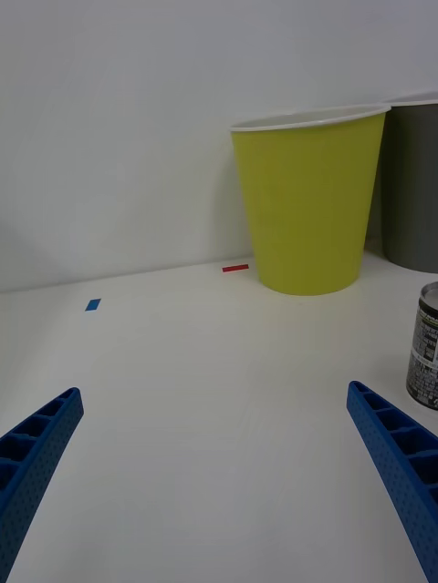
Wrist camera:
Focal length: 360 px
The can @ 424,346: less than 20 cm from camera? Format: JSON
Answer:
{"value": false}
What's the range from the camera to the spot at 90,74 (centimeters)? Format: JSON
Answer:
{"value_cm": 51.9}
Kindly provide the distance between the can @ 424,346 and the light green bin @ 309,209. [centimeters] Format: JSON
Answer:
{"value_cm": 22.0}
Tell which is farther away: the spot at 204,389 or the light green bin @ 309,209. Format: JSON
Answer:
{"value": "light green bin @ 309,209"}
